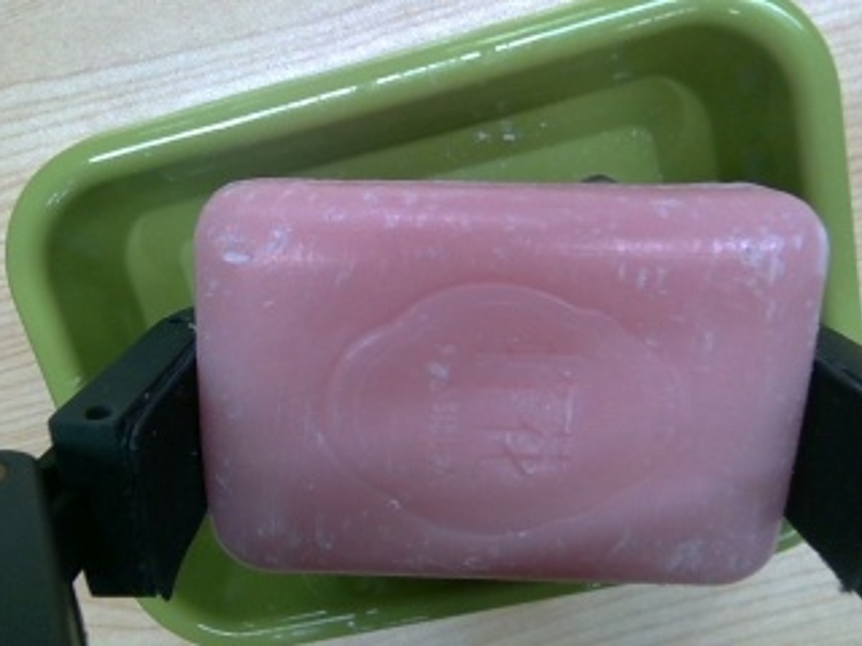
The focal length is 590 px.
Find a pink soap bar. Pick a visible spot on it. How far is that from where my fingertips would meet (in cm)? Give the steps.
Where the fingertips would meet: at (470, 356), depth ≈ 11.2 cm
Pink soap bar: at (507, 356), depth ≈ 6.5 cm
Forward = object depth - fingertip depth = 6.5 - 11.2 = -4.7 cm
Right of the fingertips ≈ 0.0 cm
Down from the fingertips ≈ -0.3 cm
Distance = sqrt(forward^2 + right^2 + down^2) = sqrt((-4.7)^2 + 0.0^2 + (-0.3)^2) = 4.7 cm
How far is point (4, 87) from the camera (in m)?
0.122
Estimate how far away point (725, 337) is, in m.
0.064
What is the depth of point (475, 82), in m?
0.083
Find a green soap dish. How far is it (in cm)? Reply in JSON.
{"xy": [653, 90], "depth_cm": 10.1}
